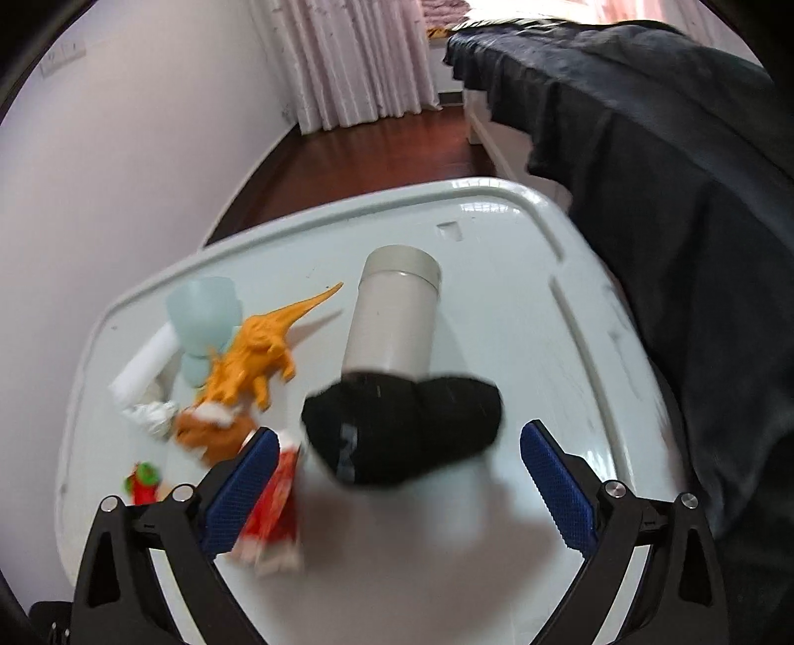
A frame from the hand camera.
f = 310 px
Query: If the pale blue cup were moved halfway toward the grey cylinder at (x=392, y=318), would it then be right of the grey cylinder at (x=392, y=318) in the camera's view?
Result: No
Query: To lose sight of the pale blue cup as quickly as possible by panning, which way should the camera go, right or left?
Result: Right
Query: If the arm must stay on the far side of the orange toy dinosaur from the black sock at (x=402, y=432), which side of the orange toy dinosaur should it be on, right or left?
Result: Left
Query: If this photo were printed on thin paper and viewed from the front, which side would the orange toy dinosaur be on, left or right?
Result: Left
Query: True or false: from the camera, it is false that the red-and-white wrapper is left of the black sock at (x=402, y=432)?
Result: False
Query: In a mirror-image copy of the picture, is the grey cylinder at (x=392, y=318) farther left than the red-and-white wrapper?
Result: Yes
